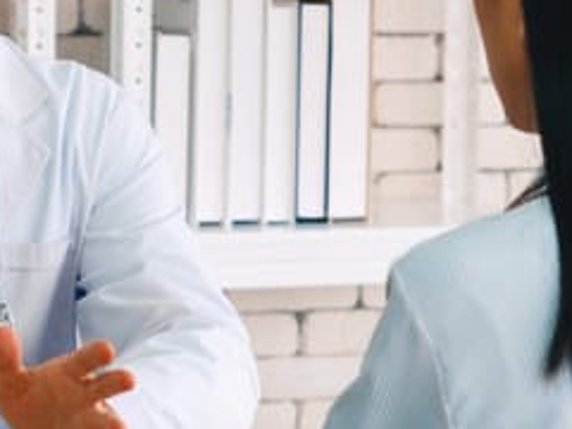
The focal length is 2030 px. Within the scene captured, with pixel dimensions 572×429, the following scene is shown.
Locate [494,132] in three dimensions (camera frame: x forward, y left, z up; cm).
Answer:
(353, -36, 14)

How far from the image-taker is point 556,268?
3.74 feet

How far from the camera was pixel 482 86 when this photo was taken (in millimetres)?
3439

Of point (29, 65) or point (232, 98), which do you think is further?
point (232, 98)

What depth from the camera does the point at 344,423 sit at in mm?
1172

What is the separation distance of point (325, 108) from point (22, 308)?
83cm

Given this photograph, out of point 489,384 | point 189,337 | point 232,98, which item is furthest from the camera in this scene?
point 232,98

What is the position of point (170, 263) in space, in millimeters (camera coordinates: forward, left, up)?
(2235, 127, -54)

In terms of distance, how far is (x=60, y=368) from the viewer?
178cm

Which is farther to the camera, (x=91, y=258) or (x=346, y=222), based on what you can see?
(x=346, y=222)

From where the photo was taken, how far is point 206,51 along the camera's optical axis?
293cm

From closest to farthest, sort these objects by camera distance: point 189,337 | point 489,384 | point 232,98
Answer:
point 489,384, point 189,337, point 232,98

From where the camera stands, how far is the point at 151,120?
2914 mm

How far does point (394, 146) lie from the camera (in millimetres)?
3472

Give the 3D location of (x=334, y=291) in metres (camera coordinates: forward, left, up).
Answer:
(3.48, -0.08, -0.13)

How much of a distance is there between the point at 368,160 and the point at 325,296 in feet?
1.60

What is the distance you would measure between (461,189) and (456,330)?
84.0 inches

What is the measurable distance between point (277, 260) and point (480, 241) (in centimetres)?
185

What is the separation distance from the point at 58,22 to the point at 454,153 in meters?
0.67

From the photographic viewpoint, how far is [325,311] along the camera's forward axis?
11.5 feet

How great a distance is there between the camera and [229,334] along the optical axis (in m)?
2.12

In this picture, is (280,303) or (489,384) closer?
(489,384)

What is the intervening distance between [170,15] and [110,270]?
0.82 meters
